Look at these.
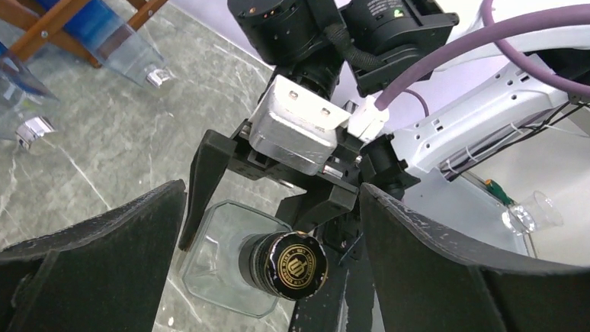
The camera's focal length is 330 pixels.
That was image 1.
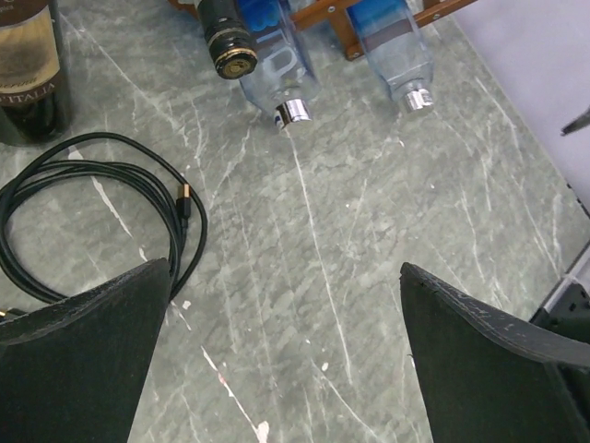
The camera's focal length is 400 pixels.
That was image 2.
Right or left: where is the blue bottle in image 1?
left

